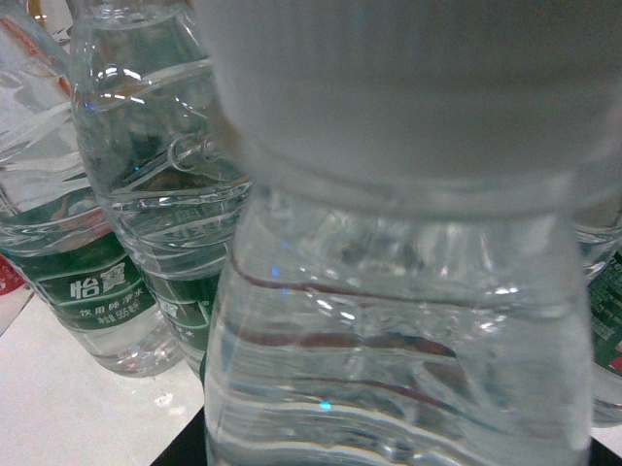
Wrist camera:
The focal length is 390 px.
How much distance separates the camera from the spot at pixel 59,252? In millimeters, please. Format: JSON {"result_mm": 159}
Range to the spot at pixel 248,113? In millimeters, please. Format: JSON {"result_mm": 189}
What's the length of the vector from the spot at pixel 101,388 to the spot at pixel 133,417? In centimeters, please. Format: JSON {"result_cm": 3}
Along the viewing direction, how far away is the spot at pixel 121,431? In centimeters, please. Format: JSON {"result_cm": 22}
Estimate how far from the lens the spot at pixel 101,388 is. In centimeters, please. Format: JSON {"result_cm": 24}
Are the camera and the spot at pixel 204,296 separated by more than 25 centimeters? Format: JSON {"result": false}
